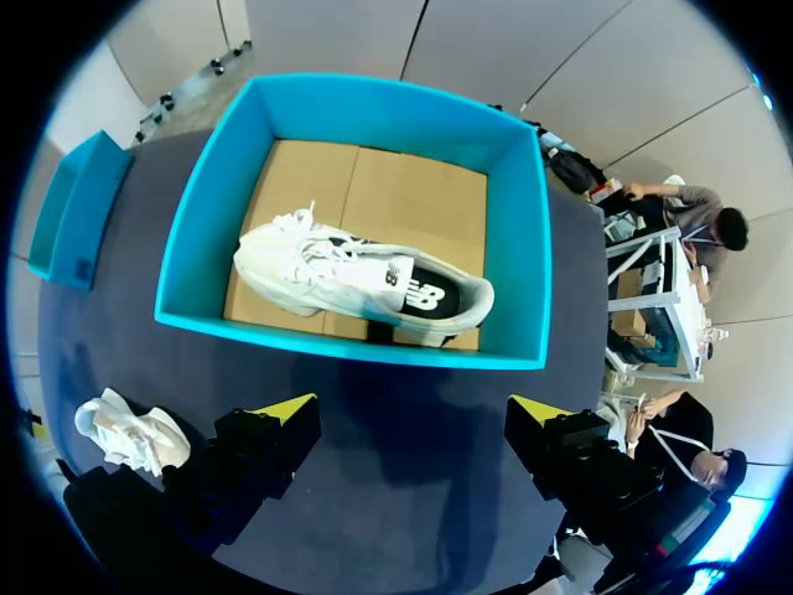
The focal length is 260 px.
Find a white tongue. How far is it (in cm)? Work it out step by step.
Position in the image: (384, 275)
Endpoints: (336, 267), (408, 285)
Size in pixels = sqrt((408 - 336)^2 + (285 - 267)^2) = 74 px
True size ≈ 6.9 cm
Depth = focal length * true size / size in pixels = 260 * 6.9 / 74 = 24.2 cm
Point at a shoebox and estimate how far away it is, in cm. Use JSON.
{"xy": [405, 129], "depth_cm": 30.1}
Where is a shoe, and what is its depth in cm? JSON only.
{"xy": [304, 265], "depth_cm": 22.7}
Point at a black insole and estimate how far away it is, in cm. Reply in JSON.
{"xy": [434, 294], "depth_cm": 29.7}
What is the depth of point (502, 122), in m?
0.26
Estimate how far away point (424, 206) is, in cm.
35.6
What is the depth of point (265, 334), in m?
0.18
